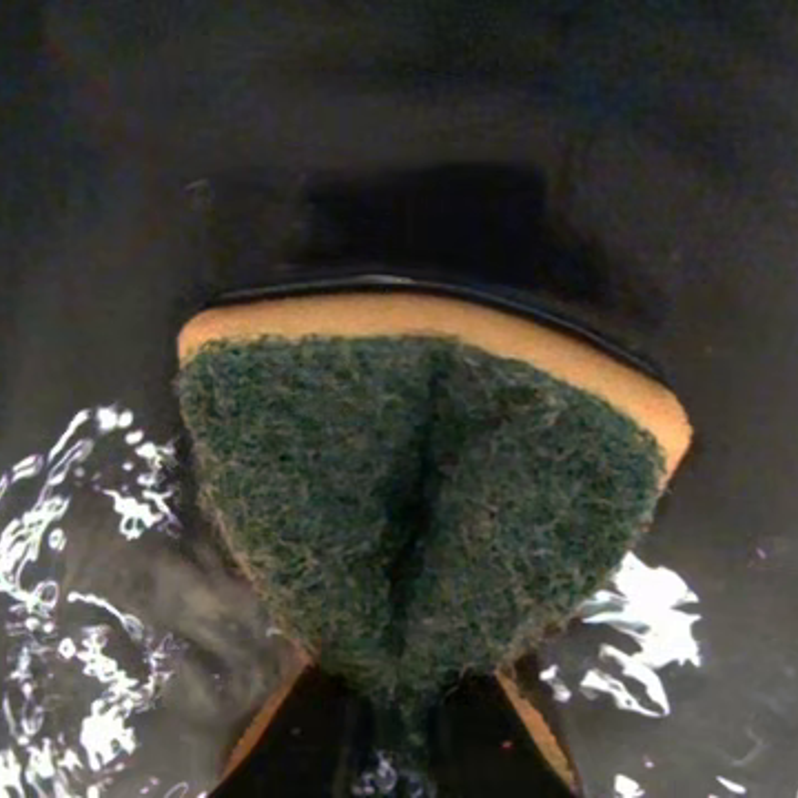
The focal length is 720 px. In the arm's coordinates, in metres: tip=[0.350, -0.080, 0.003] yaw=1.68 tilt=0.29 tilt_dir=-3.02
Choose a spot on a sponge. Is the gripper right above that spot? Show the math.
Sponge: pixel (440, 453)
Going straight down, the gripper lands at: (387, 655)
Gap right in the picture ≈ 0.006 m
Gap up in the picture ≈ 0.028 m
Picture right, in the arm's axes = (cos(yaw), sin(yaw)) = (cos(1.68), sin(1.68)) = (-0.109, 0.994)
Picture up, in the arm's axes = (-sin(yaw), cos(yaw)) = (-0.994, -0.109)
Move = gap right × picture right + gap up × picture up = 0.006 × (-0.109, 0.994) + 0.028 × (-0.994, -0.109) = (-0.028, 0.003) m
New position = tip + move = (0.350, -0.080) + (-0.028, 0.003) = (0.322, -0.077) m
Distance to move = √((-0.028)² + 0.003²) = 0.028 m
Lined up (within 0.02 m)? 0.028 ≥ 0.02, so no
